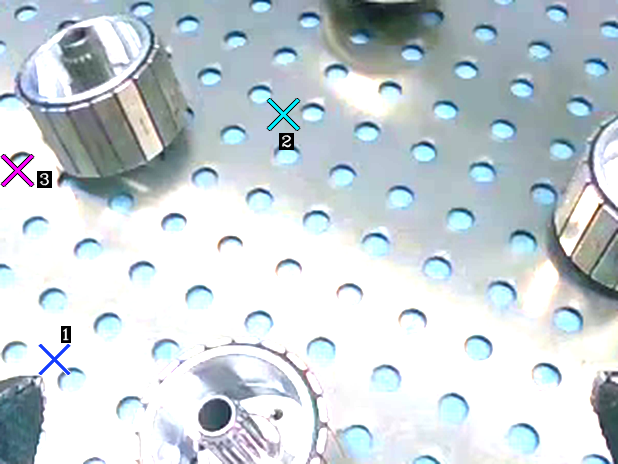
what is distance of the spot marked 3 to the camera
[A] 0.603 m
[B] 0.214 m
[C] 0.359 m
B
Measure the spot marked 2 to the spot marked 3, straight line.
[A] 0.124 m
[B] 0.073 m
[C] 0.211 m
B
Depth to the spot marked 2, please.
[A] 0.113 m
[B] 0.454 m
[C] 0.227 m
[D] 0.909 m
C
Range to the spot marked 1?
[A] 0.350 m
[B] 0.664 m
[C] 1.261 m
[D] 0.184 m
D
